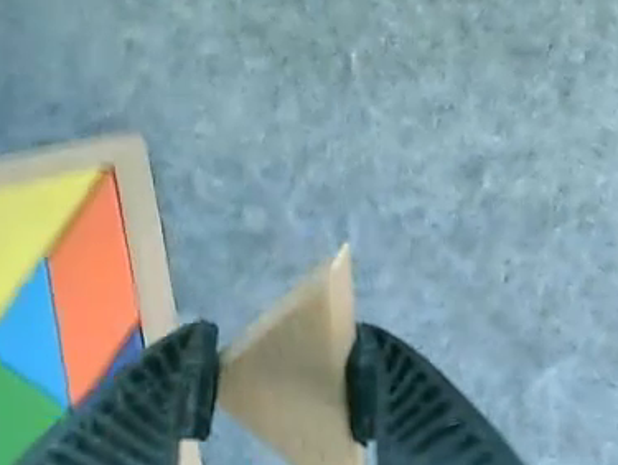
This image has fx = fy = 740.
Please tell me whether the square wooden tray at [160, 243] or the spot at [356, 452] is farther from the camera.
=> The square wooden tray at [160, 243].
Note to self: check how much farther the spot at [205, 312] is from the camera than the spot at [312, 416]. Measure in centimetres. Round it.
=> 12 cm.
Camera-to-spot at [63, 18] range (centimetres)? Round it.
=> 25 cm.
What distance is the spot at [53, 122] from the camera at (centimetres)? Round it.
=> 25 cm.
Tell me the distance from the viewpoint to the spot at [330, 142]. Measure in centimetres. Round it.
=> 25 cm.
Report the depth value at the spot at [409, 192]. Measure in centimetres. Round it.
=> 24 cm.
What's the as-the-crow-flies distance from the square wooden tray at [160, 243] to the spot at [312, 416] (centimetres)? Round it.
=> 13 cm.
